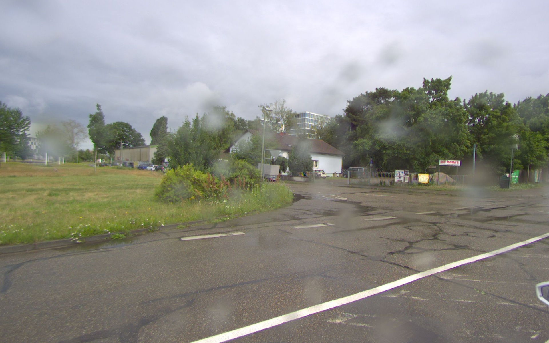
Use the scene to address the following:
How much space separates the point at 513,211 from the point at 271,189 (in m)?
10.6

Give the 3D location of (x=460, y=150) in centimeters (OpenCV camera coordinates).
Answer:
(1809, -221, 2775)

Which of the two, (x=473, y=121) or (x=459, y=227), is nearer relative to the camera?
(x=459, y=227)

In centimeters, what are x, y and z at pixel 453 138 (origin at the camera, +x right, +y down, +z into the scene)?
(1855, -352, 2956)

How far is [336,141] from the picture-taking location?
7106 cm

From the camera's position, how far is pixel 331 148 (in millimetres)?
57574

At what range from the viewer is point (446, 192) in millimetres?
21306

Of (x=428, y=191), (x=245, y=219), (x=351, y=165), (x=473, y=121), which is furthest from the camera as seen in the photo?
(x=351, y=165)

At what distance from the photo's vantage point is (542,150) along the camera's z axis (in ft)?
124

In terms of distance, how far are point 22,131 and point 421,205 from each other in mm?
41939

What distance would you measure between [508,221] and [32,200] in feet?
50.7

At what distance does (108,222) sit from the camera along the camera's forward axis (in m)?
6.64

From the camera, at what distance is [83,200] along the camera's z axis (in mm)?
9338

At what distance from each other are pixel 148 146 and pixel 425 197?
247 feet

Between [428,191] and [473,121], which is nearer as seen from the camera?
[428,191]

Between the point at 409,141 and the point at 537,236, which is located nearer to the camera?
the point at 537,236

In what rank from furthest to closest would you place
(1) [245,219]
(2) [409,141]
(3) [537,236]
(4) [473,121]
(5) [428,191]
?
(4) [473,121] > (2) [409,141] > (5) [428,191] > (1) [245,219] > (3) [537,236]

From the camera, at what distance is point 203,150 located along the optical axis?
45.0 ft

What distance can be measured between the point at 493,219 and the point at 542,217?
2303 millimetres

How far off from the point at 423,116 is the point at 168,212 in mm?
22554

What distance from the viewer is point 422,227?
806cm

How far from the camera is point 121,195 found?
11.1 m

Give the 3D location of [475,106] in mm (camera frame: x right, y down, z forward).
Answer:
(20517, -6655, 29098)
